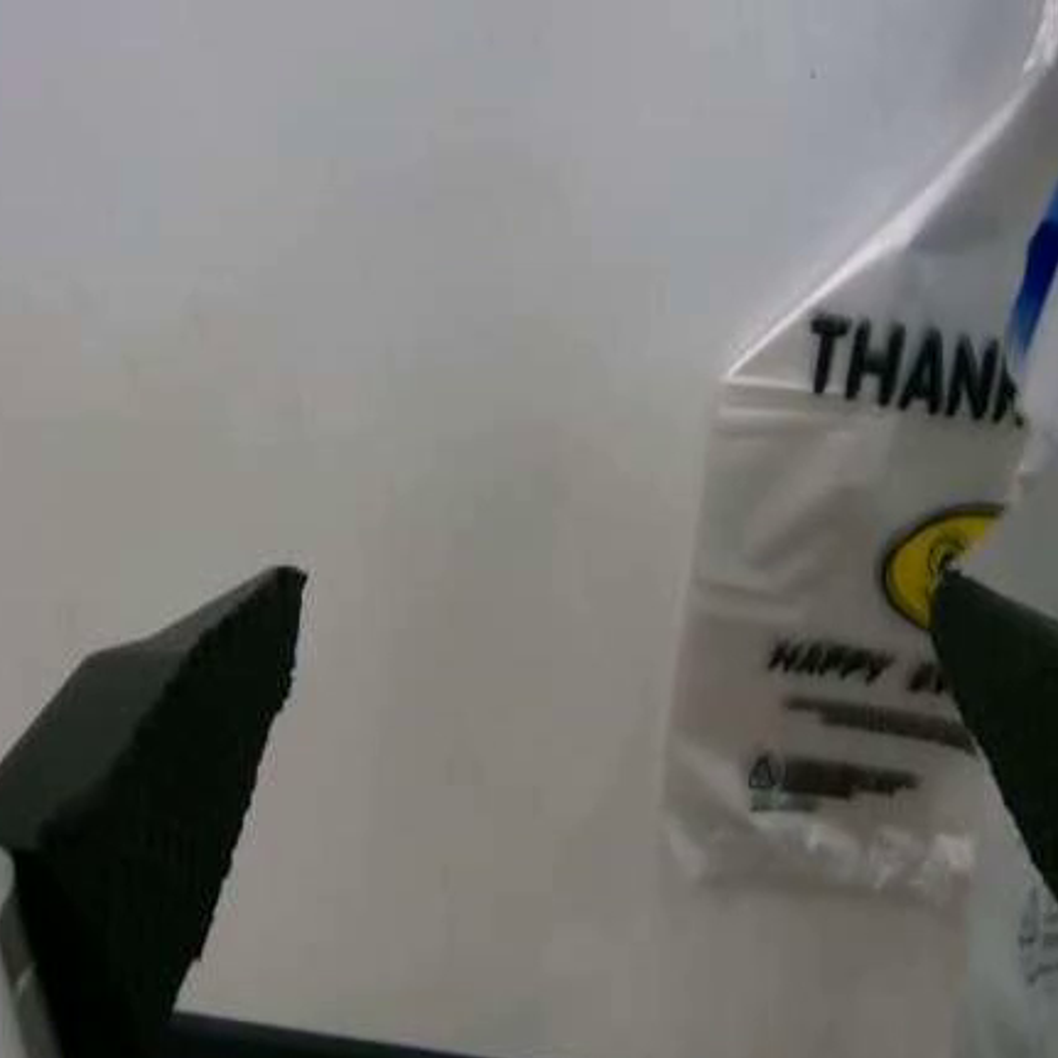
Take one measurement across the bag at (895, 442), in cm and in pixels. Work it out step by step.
True span ≈ 16.4 cm
Edge pixels: (716, 414), (1014, 461)
Apparent span = √((1014 − 716)² + (461 − 414)²) = 302 px
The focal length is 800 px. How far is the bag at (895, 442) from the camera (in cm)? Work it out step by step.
Depth = focal length × true span / apparent span = 800 × 16.4 / 302 = 43.4 cm
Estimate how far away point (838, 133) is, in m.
0.414
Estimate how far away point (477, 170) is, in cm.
42.5
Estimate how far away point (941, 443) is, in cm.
43.0
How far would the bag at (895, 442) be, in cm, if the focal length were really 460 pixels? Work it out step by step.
Depth = focal length × true span / apparent span = 460 × 16.4 / 302 = 25.0 cm
